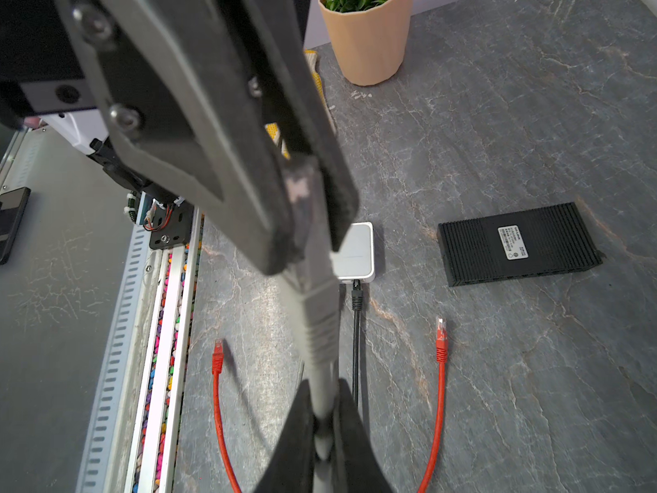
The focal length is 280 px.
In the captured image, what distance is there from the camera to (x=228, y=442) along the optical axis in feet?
1.070

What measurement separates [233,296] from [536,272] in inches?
14.37

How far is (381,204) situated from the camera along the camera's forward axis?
38.8 centimetres

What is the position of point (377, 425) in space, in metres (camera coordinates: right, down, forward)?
(0.051, 0.176, 0.300)

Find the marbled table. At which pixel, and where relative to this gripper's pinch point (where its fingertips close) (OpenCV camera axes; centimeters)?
[563, 127], offset (31.1, -19.3, 27.2)

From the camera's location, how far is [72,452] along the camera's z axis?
0.364m

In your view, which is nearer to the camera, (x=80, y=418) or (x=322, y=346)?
(x=322, y=346)

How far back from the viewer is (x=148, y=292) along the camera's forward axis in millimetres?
426

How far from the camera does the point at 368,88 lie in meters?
0.468

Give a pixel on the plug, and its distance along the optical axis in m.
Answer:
[312,307], 0.056 m

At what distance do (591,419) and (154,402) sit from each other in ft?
1.582

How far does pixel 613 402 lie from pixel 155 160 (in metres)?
0.394

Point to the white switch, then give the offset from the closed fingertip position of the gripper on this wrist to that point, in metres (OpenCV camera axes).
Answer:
(357, 252), offset (0.040, -0.041, 0.252)

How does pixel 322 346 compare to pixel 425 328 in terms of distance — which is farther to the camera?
pixel 425 328

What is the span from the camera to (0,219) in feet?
1.826

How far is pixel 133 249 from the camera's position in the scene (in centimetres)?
46.3

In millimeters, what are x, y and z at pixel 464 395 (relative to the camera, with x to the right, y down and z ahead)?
(138, 142, 292)

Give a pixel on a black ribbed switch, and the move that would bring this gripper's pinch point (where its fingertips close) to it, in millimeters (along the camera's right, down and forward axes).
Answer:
[520,243], offset (211, -50, 211)

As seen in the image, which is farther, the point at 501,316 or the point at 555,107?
the point at 555,107

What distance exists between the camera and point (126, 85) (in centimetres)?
6.7

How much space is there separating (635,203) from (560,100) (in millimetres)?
157
